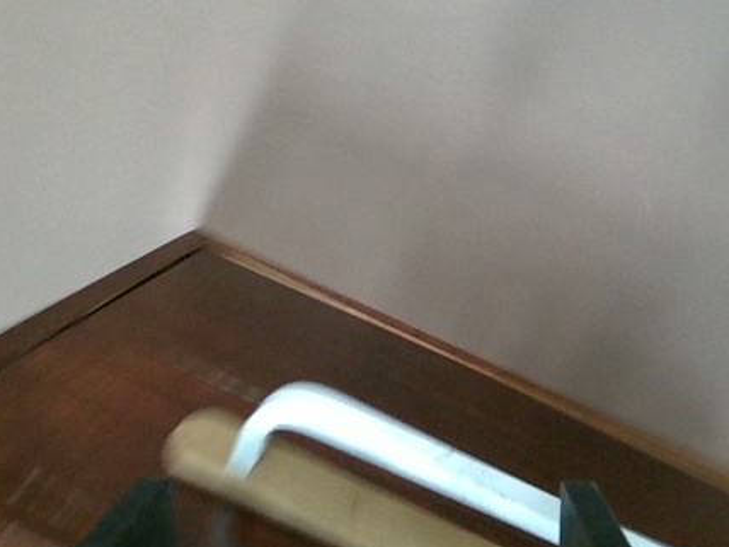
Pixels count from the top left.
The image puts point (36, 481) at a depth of 195 millimetres.
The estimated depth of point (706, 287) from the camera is 315 millimetres.
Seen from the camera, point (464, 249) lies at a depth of 340 millimetres.
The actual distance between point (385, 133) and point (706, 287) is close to 176 millimetres.
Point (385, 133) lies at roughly 332 millimetres from the camera.
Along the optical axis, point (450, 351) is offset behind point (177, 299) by 51 millimetres.
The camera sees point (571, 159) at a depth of 313 millimetres.
